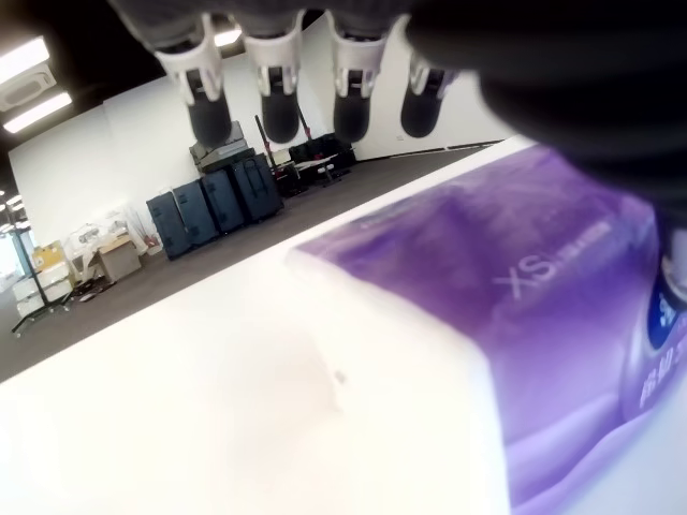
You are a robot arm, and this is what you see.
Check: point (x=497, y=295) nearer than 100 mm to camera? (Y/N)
Y.
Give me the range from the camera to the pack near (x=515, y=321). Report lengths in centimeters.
6.4 cm.
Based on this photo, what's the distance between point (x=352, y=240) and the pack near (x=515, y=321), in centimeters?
6.4 cm.
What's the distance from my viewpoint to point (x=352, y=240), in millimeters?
122 mm.
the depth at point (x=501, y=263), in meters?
0.077 m.
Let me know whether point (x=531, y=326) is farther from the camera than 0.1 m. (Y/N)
N.
